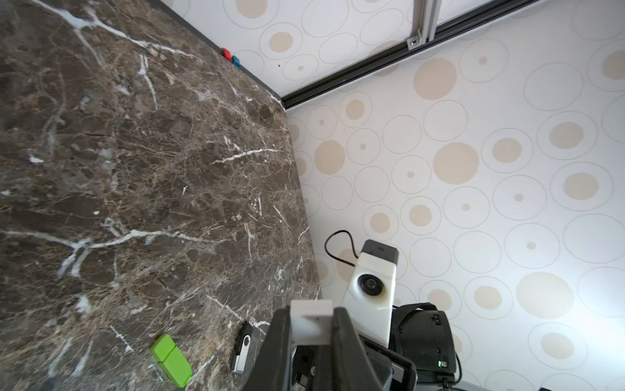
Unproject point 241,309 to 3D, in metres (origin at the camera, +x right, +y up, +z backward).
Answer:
(-0.111, -0.174, -0.357)

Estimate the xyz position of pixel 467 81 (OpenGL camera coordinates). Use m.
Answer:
(0.415, 0.279, -0.572)

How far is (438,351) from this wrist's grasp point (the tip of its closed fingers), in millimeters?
221

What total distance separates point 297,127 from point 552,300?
80.6 cm

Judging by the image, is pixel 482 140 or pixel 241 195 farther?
pixel 482 140

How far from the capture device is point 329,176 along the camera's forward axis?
72.0 centimetres

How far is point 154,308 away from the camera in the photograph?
24.1 centimetres

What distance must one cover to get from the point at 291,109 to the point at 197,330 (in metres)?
0.659

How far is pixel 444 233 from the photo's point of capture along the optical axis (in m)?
0.599

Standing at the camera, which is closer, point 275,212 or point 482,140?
point 275,212

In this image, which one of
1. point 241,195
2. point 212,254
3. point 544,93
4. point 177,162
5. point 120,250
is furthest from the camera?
point 544,93

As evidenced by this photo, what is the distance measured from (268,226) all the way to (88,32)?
0.365 m

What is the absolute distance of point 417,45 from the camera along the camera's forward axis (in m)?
0.585

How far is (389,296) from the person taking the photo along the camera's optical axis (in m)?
0.170

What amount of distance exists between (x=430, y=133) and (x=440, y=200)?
0.581ft

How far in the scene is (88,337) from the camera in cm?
18.9

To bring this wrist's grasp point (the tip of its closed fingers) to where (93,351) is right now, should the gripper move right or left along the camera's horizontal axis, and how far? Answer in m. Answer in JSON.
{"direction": "left", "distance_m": 0.189}

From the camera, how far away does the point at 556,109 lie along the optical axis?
50.9cm

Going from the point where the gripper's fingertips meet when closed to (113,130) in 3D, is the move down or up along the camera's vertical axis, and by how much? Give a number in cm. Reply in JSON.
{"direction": "up", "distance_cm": 11.7}

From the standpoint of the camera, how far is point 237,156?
0.426 m

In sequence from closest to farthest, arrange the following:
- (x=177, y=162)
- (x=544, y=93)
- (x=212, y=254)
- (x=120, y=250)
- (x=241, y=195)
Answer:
1. (x=120, y=250)
2. (x=177, y=162)
3. (x=212, y=254)
4. (x=241, y=195)
5. (x=544, y=93)

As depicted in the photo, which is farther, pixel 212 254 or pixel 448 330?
pixel 212 254

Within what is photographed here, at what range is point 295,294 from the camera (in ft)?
1.712

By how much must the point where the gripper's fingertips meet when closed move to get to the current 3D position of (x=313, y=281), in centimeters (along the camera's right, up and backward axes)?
(1.0, -17.9, -53.1)

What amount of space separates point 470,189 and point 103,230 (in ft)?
2.378

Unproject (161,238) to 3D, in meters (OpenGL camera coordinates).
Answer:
(-0.179, -0.049, -0.264)

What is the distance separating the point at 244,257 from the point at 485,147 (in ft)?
2.073
